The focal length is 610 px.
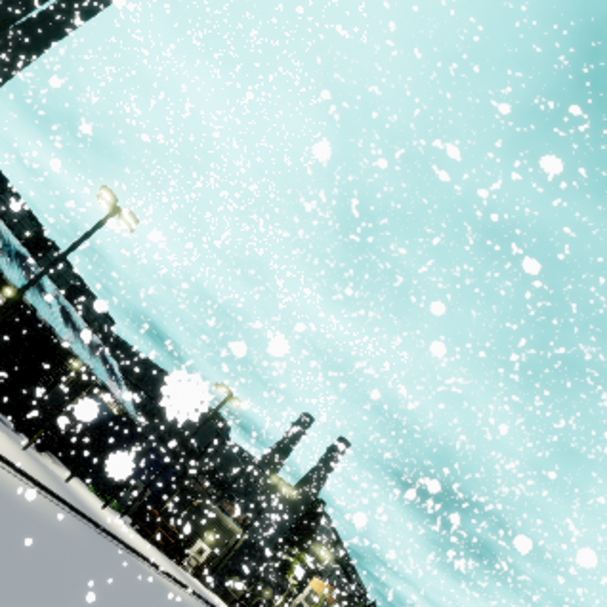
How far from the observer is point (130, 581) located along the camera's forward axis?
22045mm

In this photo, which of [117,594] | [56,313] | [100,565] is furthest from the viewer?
[56,313]

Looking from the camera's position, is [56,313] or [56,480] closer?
[56,480]

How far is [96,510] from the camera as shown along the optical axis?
30.9 m

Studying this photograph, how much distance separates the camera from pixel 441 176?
8.02m

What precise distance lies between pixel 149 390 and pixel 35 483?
90.8 feet

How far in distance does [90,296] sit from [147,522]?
18.8m

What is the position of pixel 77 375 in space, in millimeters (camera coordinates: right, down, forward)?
(-18213, 5778, 48989)

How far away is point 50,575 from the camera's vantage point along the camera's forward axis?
13409mm

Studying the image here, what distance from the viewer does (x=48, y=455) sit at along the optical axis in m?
39.1

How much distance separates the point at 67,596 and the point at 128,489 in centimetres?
3763

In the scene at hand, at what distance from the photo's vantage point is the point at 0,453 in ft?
68.5

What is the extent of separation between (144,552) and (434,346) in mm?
30335

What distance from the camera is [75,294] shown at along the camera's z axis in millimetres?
49209

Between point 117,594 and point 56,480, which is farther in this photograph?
point 56,480

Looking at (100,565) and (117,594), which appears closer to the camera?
(117,594)

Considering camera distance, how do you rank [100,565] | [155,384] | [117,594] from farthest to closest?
[155,384] → [100,565] → [117,594]

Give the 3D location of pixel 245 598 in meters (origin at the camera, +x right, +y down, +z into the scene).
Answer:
(-4.93, 24.91, 51.96)

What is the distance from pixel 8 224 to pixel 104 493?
67.4ft

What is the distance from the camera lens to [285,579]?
60.9 m

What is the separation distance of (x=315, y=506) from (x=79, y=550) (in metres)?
53.2

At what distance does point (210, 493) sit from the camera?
58681 mm

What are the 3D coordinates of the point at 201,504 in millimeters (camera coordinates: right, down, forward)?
(-8670, 17086, 51974)
